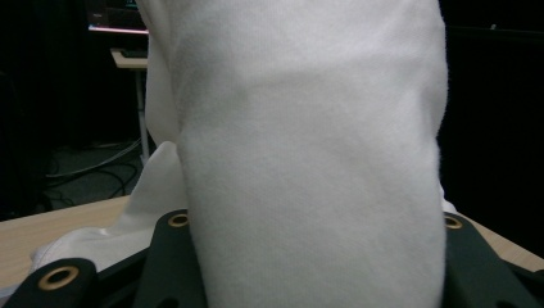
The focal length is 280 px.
From the lens, the spot at (463, 28) is about 1.13 m away.
Of the spot at (110, 191) and the spot at (17, 282), the more distant from the viewpoint is the spot at (110, 191).
The spot at (12, 161) has a depth from the camera of 1.20 m.
The spot at (39, 170) sits 1.54 m from the camera.
In this image, the depth of the spot at (113, 195) is roughly 1.63 m.
The image puts the spot at (121, 157) at a depth of 2.04 m.
Measured point to point, the spot at (463, 28) and the spot at (39, 170) are 2.21 m apart.
